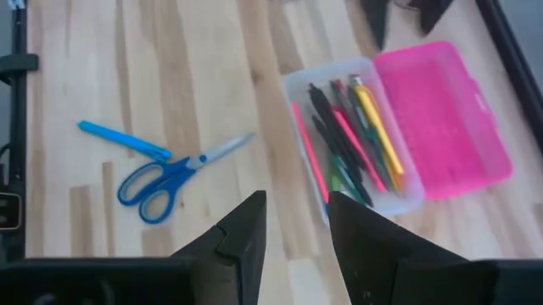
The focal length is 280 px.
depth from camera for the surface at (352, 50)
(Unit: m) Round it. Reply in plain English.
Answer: The surface at (352, 50) appears at a camera distance of 0.43 m.
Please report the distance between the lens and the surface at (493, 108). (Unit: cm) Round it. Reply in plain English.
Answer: The z-distance from the camera to the surface at (493, 108) is 42 cm.
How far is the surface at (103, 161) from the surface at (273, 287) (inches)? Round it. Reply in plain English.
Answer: Straight-line distance, the surface at (103, 161) to the surface at (273, 287): 11 in.
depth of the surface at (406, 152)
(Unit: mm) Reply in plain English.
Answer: From the viewpoint of this photo, the surface at (406, 152) is 354 mm away.
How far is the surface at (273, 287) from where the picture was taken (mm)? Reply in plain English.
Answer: From the viewpoint of this photo, the surface at (273, 287) is 344 mm away.
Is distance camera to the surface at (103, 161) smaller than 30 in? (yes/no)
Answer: Yes.
